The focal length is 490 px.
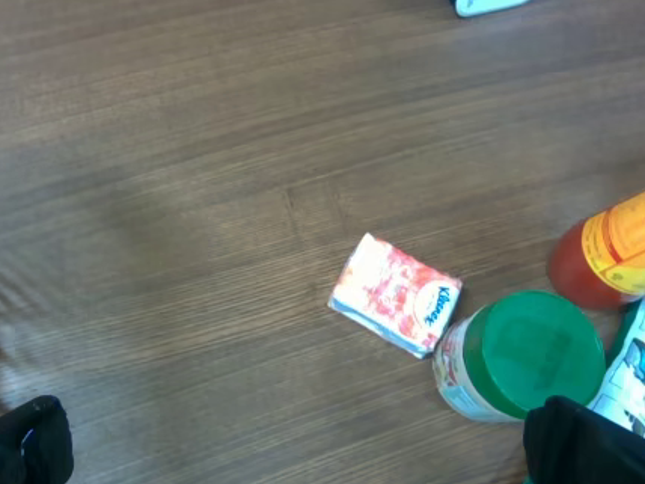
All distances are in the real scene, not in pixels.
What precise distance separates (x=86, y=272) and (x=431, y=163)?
10.52 inches

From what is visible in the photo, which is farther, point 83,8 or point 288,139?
point 83,8

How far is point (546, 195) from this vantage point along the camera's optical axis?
38.6 centimetres

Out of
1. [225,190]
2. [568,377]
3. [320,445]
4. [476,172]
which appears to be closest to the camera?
[568,377]

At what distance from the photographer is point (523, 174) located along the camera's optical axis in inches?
15.42

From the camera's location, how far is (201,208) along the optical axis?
355 millimetres

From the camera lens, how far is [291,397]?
31.3 centimetres

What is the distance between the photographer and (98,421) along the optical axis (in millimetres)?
296

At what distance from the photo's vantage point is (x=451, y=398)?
0.989 ft

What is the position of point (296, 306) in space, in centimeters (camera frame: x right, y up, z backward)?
(-1.8, -4.4, -33.5)

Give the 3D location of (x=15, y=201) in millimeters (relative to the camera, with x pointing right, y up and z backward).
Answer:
(-222, 29, -344)

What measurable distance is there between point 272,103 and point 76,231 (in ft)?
0.585

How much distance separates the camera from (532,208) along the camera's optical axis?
381 mm

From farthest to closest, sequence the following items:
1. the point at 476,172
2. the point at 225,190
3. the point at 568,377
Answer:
the point at 476,172
the point at 225,190
the point at 568,377

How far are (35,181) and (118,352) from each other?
14.5cm

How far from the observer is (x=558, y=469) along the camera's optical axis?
0.291ft

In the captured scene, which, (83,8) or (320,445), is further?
(83,8)

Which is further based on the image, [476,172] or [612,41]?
[612,41]

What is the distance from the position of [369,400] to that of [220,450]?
99mm

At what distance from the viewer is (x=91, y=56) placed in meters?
0.396

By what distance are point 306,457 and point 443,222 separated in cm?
19.2

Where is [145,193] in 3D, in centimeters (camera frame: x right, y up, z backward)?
(-13.0, 3.5, -35.6)

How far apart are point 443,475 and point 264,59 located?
341 millimetres
